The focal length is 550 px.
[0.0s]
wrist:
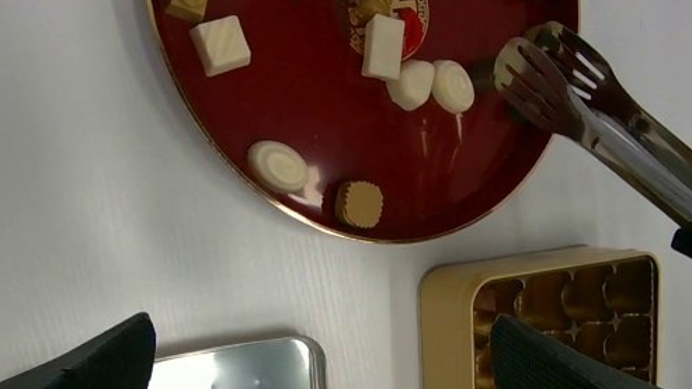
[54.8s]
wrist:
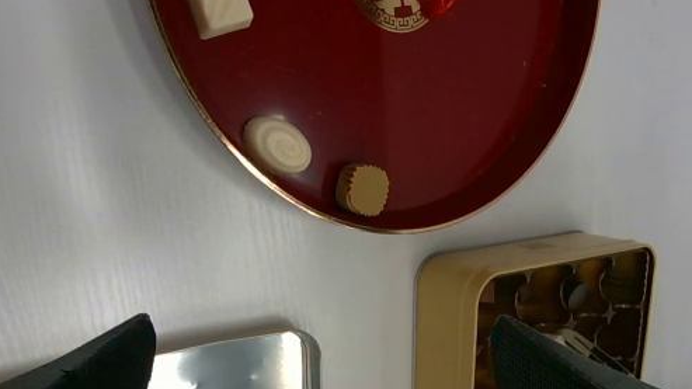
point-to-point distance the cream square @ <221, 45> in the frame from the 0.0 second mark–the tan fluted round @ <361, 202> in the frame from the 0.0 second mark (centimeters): 12.0
